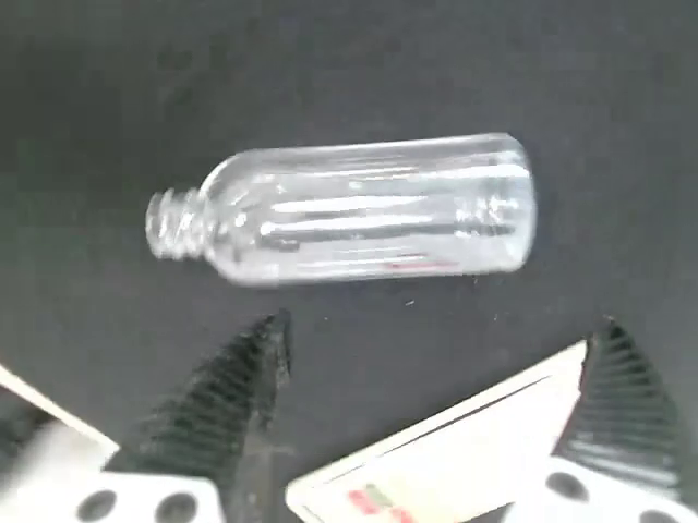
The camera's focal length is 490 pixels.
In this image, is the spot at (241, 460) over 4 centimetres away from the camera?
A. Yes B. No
A
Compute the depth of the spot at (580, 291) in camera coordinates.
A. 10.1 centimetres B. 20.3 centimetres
B
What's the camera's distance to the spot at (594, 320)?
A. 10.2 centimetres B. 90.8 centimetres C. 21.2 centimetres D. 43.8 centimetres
C
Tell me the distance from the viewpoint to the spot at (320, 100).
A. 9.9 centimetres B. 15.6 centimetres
B
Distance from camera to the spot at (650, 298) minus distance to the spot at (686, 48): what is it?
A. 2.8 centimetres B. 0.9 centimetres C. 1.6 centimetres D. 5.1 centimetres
D
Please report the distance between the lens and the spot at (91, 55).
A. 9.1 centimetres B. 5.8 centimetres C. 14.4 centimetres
C
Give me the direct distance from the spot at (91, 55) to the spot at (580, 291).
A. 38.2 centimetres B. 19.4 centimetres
B
